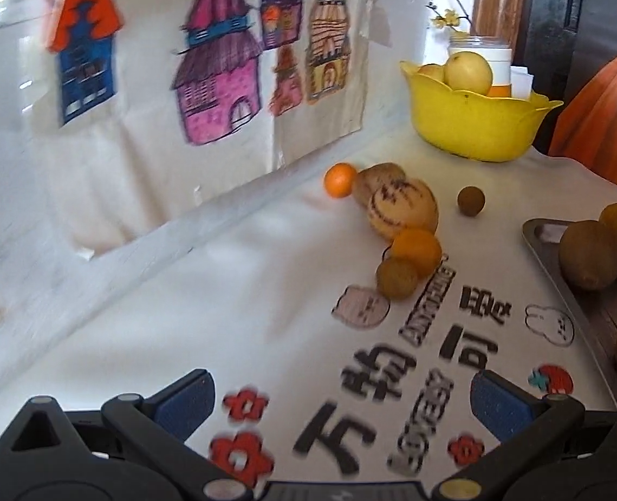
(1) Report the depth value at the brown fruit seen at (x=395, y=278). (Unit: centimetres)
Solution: Approx. 24.4cm.
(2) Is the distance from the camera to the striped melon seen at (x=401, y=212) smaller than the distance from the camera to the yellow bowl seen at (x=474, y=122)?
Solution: Yes.
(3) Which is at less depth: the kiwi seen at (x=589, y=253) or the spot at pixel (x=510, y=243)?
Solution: The kiwi seen at (x=589, y=253).
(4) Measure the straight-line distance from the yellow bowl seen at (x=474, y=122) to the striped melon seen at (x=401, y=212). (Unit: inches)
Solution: Approx. 8.7in.
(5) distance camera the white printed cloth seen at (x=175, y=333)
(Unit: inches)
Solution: Approx. 8.6in.
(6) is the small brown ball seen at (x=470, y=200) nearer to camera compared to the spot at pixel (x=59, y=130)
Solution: No.
